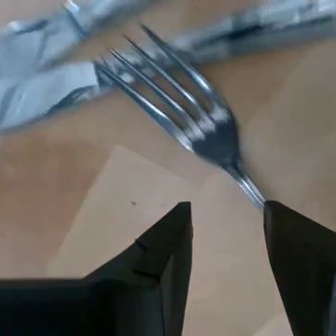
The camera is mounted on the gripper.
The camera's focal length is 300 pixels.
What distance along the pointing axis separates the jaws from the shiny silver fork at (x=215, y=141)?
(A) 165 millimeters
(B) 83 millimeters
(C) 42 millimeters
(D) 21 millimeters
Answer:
(C) 42 millimeters
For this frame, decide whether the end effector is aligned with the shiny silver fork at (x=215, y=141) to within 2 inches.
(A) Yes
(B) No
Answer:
(A) Yes
